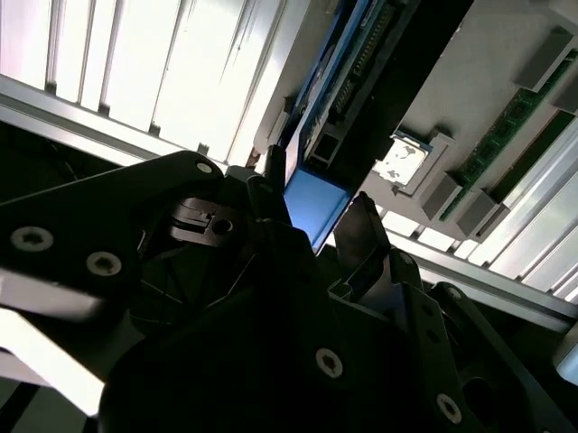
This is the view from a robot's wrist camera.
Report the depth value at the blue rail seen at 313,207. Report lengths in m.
0.127

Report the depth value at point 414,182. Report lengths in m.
0.276

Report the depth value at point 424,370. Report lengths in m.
0.073

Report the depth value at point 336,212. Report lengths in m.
0.127

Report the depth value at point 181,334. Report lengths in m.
0.066

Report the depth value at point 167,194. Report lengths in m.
0.091

